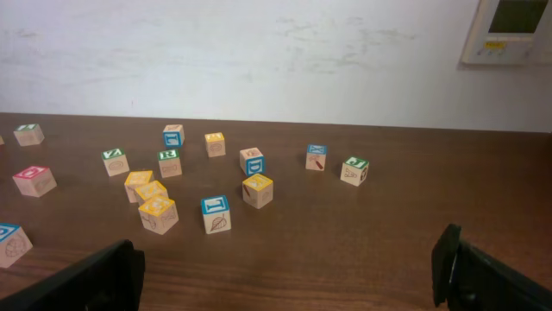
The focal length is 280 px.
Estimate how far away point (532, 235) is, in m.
0.338
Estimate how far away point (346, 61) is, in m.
0.555
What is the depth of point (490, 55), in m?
0.514
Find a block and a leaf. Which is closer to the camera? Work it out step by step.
Block: pixel (35, 181), depth ≈ 38.0 cm
Leaf: pixel (219, 221), depth ≈ 32.9 cm
Comparison: 32.9 < 38.0
Answer: leaf
